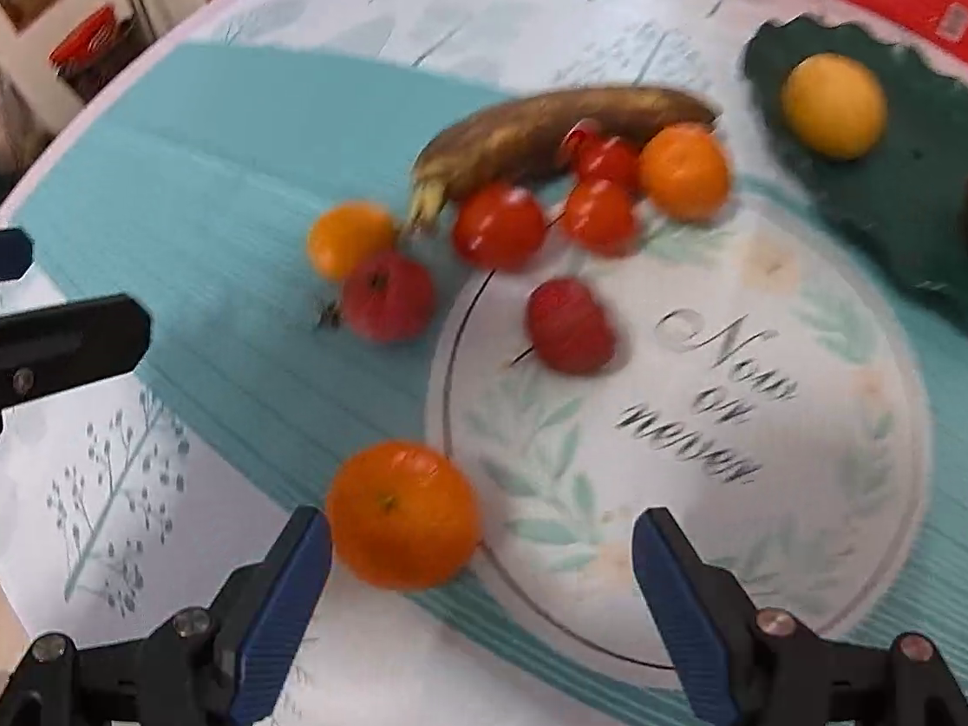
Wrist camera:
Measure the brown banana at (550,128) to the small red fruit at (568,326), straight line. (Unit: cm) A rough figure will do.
9 cm
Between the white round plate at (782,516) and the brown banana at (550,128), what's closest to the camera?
the white round plate
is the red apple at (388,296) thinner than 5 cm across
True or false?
true
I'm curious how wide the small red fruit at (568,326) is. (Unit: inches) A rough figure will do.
1 in
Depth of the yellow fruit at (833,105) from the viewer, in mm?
181 mm
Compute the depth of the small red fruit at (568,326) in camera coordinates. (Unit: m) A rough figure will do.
0.17 m
